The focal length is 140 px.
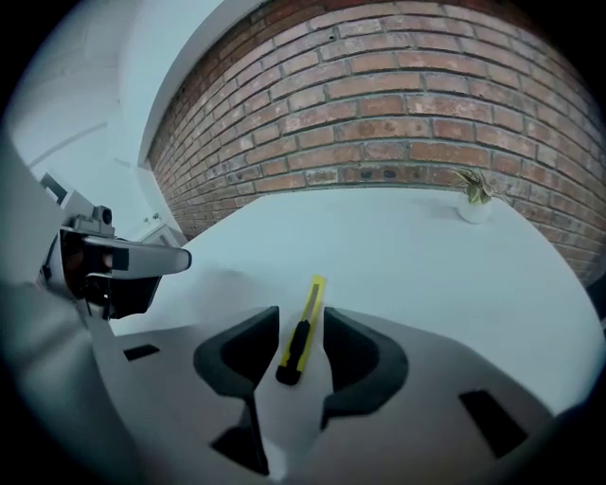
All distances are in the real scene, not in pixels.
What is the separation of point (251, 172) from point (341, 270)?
0.535m

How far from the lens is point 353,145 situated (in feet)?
1.065

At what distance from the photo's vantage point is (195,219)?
1.011 metres

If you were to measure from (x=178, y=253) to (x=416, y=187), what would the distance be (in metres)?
0.487

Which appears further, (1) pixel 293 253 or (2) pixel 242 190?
(2) pixel 242 190

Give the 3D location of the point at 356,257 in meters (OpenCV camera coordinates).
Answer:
(0.064, 0.022, 0.171)

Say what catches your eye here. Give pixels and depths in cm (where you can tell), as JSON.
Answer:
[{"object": "pale blue-white counter", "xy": [427, 255], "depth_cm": 14.0}, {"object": "utility knife", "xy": [301, 334]}]

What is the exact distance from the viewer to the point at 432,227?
0.575ft

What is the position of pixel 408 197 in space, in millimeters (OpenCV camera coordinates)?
(233, -95, 273)

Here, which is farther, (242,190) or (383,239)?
(242,190)

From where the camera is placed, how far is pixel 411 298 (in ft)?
0.355

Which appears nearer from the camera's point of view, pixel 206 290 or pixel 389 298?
pixel 389 298

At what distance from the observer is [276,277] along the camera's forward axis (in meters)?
0.173

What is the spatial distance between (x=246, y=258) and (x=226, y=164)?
0.550 meters

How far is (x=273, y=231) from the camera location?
0.274 metres

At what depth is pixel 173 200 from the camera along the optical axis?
3.510ft

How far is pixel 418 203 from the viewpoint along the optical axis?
24.5cm

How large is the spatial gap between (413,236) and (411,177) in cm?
23.6
